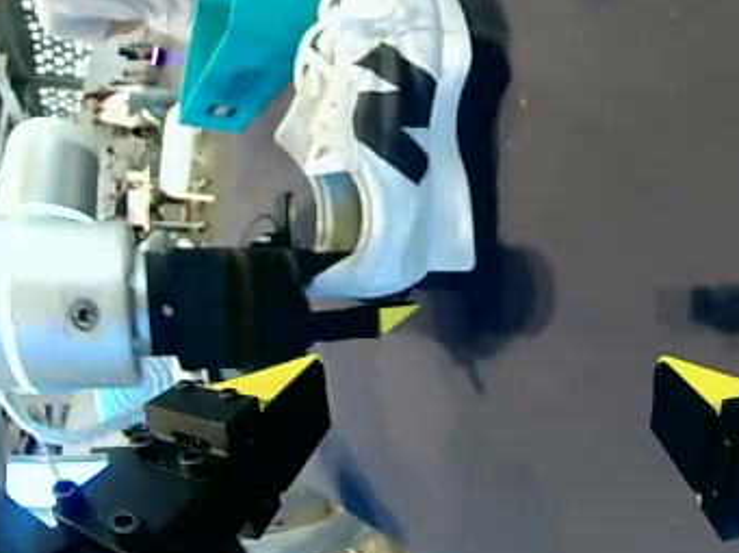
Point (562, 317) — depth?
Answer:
Roughly 29.4 centimeters.
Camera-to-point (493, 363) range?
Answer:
Roughly 35.3 centimeters.
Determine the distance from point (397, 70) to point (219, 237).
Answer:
Roughly 83.8 centimeters.
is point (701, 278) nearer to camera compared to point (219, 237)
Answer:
Yes.
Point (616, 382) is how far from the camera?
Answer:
Roughly 26.1 centimeters.
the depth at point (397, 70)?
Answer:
Roughly 28.8 centimeters.
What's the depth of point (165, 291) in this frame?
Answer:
Roughly 24.4 centimeters.
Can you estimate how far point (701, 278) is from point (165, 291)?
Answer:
Roughly 30.4 centimeters.
